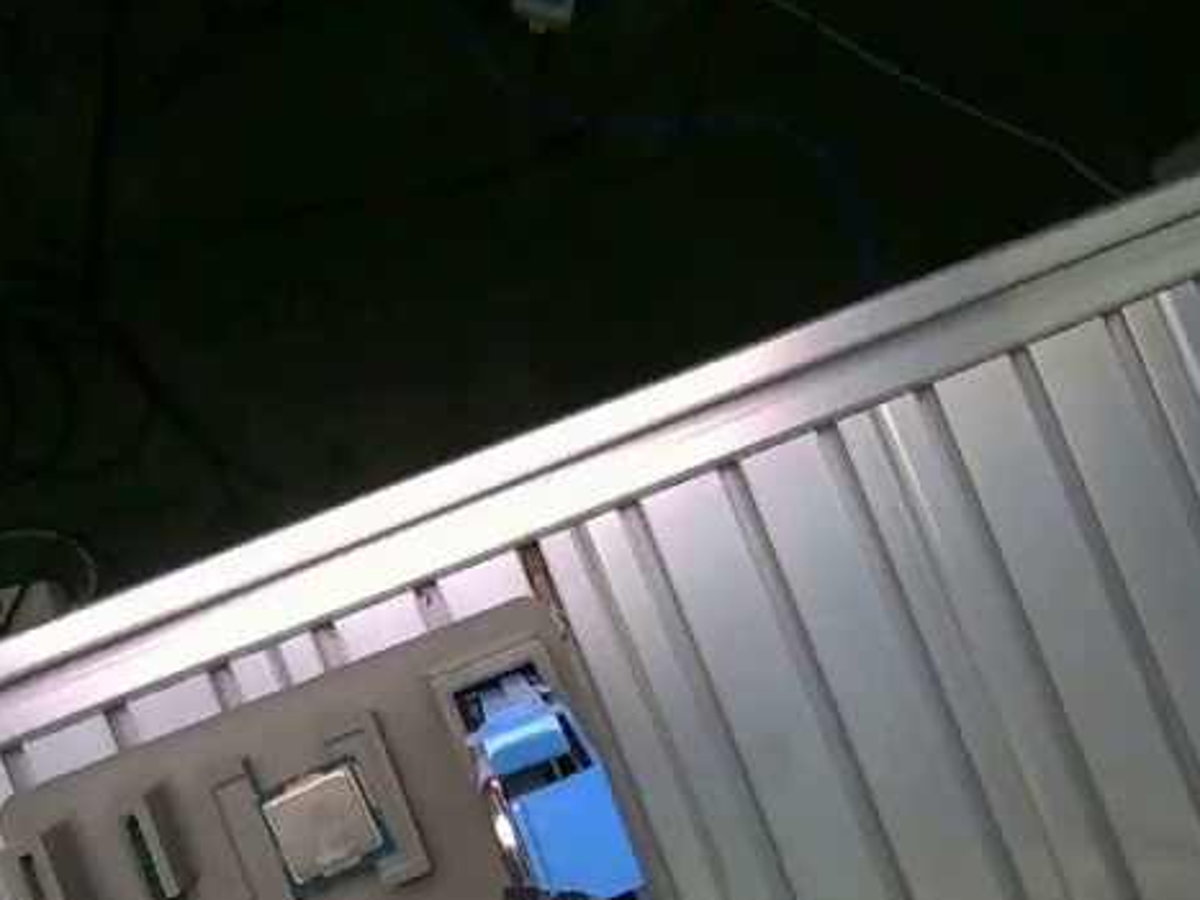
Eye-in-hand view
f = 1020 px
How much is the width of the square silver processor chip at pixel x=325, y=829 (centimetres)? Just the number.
3.3
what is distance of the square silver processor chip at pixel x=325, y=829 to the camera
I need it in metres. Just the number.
0.343
